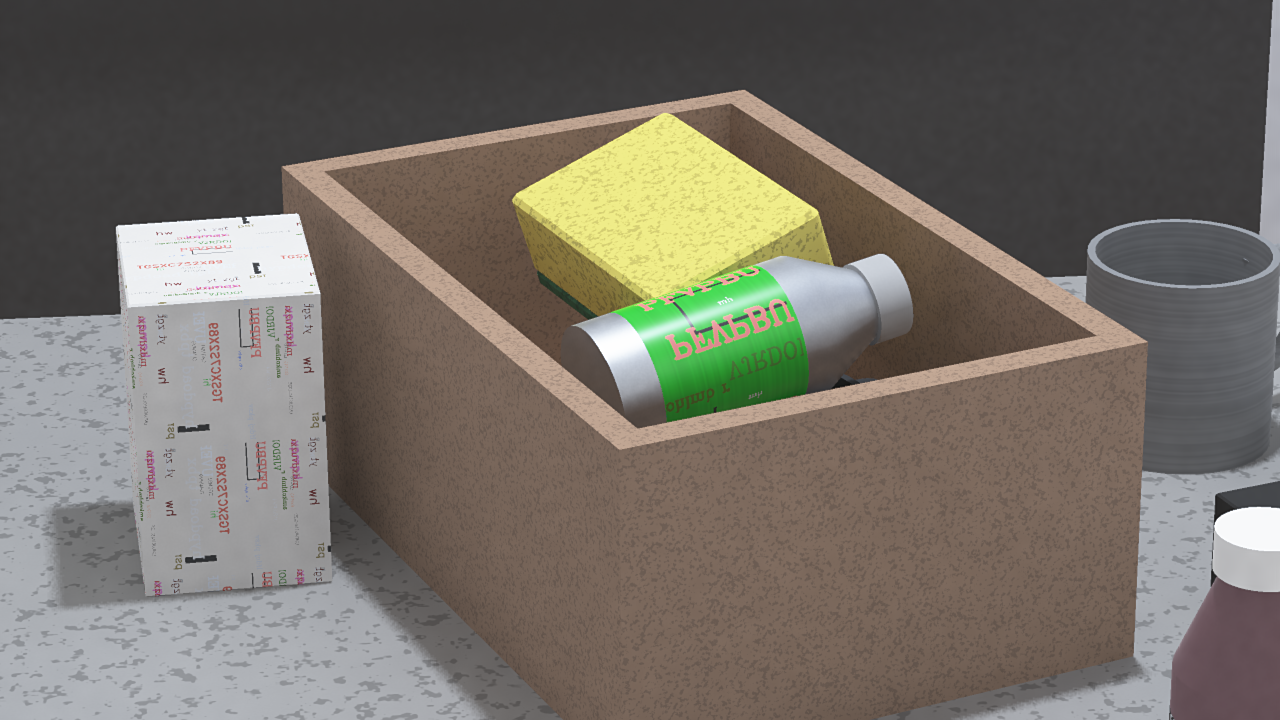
Distance of the spot at pixel (814, 15) from the lens?
Answer:
About 2.03 m.
Which is at a greater distance from the camera, the sponge at (658, 219) or the spot at pixel (19, 232)?
Answer:
The spot at pixel (19, 232).
How far is the spot at pixel (1134, 609) from me, looking through this camera?
Answer:
About 1.38 m.
